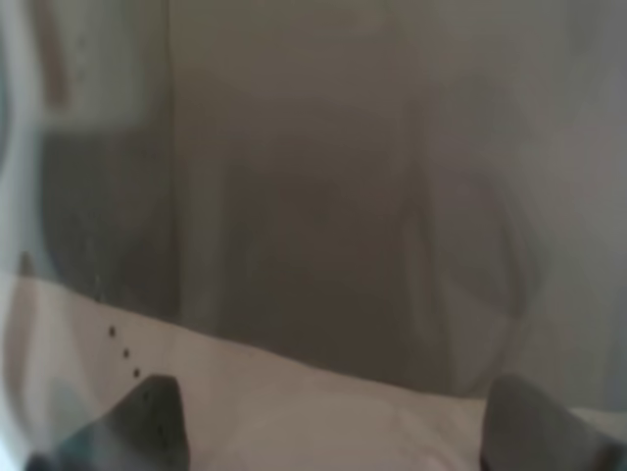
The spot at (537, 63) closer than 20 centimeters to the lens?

No.

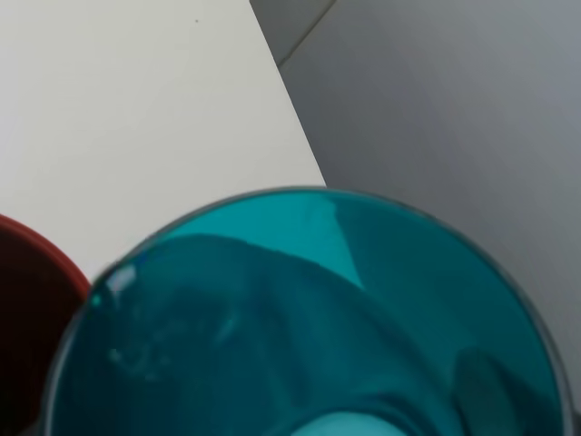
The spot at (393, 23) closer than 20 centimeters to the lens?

No.

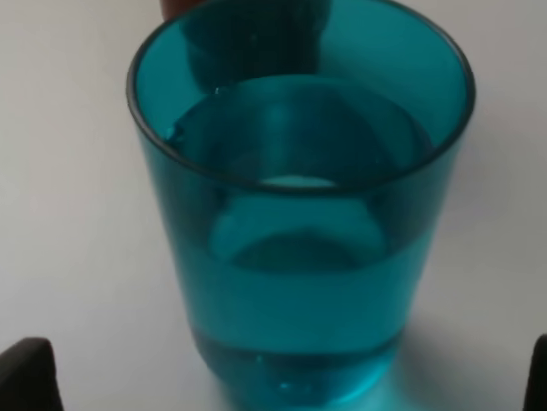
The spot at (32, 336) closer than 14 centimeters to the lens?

No.

